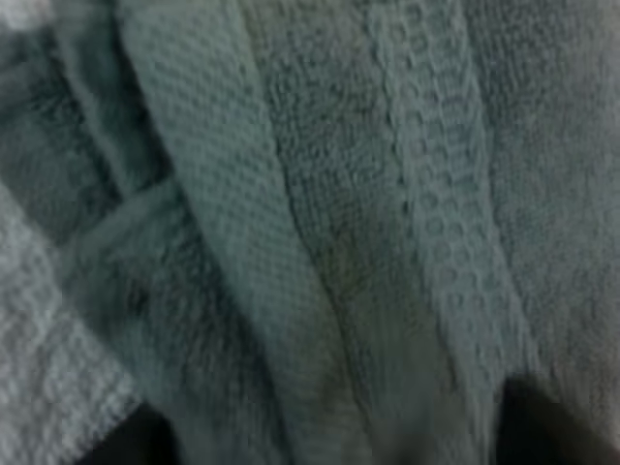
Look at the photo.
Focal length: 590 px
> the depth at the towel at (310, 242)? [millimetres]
Around 103 mm.
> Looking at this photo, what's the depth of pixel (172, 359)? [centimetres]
Around 9.1 cm.
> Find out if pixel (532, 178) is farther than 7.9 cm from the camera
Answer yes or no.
Yes.
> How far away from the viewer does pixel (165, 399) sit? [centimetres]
Around 9.0 cm.
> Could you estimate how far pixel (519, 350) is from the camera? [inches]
Around 5.3 in.
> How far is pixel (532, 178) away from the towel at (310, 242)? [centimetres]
Around 6.1 cm.
